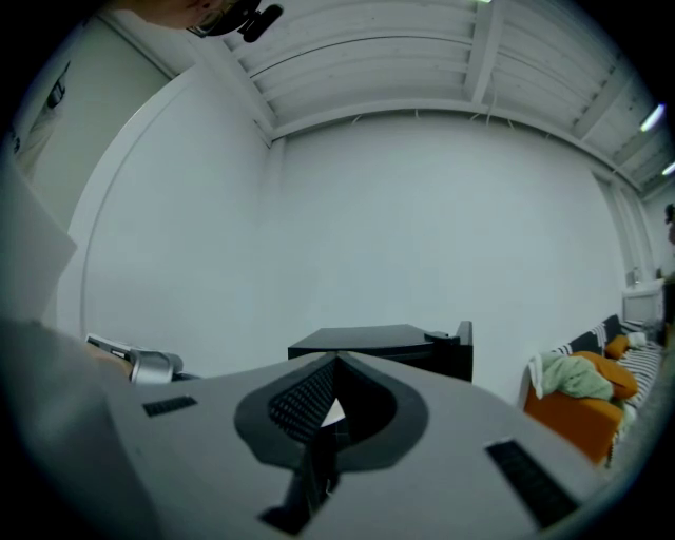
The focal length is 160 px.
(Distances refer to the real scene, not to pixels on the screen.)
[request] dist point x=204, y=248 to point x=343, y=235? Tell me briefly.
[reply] Just about 73.5 centimetres.
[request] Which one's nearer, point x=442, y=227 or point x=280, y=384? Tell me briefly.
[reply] Point x=280, y=384 sits closer.
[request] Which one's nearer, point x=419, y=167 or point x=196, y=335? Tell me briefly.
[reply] Looks like point x=196, y=335.
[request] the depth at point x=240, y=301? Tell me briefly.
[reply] Its depth is about 83.7 centimetres.
